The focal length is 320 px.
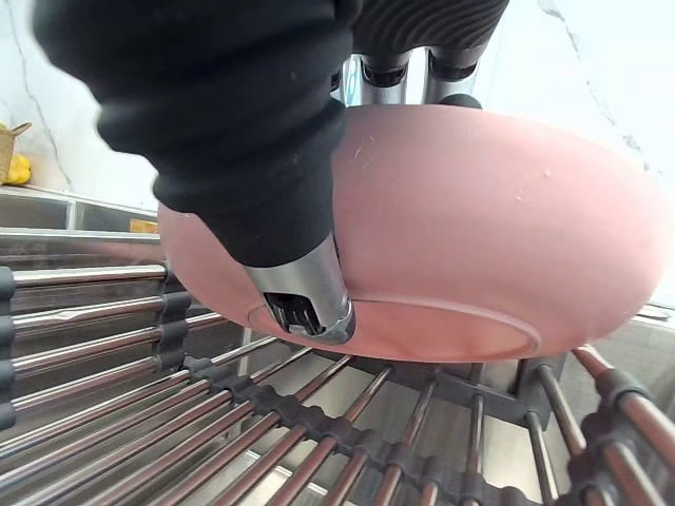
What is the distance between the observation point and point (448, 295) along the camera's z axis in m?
0.078

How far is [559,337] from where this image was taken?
4.08 inches

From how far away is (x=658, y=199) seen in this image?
78 millimetres

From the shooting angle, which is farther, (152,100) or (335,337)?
(335,337)

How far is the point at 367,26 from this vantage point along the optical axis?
0.071m

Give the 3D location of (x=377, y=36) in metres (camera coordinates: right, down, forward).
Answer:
(0.011, -0.054, 0.074)

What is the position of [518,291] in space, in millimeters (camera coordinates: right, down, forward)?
(48, 6, 81)

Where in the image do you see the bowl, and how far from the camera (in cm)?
(474, 231), 7.0 cm

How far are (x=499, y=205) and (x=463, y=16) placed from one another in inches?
1.59

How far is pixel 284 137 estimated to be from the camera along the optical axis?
4.8 cm

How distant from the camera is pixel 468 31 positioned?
0.072 metres

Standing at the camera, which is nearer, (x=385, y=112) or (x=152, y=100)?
(x=152, y=100)

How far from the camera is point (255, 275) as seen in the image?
7.0cm

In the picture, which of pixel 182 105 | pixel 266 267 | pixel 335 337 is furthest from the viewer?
pixel 335 337

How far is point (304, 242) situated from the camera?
0.206ft

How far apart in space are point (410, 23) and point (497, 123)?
2.9cm

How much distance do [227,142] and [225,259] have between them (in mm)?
67

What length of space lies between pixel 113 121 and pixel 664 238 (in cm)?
12.4
